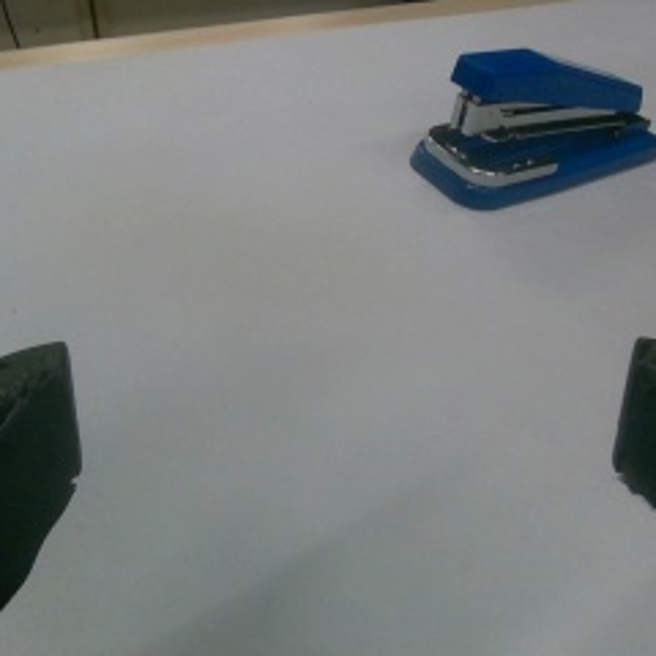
The real width of the stapler @ (545, 129) is roughly 0.07 m.
The z-distance from the camera to the stapler @ (545, 129) is 0.28 m.
In the real world, the longest dimension of the stapler @ (545, 129) is about 0.12 m.
